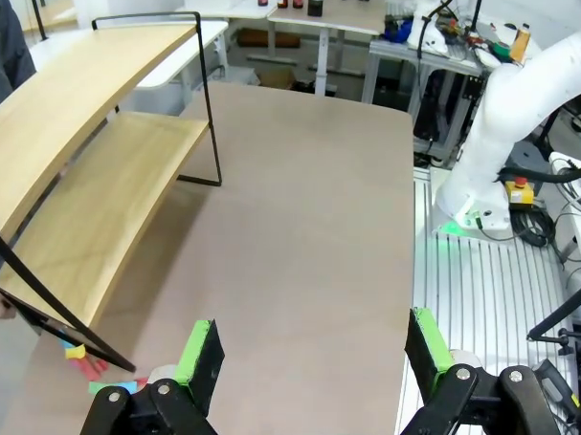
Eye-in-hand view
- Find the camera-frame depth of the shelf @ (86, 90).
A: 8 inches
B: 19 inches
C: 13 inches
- C
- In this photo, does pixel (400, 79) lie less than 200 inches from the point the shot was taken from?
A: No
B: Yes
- B
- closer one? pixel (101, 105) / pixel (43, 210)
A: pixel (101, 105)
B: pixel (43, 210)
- A
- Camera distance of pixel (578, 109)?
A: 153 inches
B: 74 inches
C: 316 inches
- B
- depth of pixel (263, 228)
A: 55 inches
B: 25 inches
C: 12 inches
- B
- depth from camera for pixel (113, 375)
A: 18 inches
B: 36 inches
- A
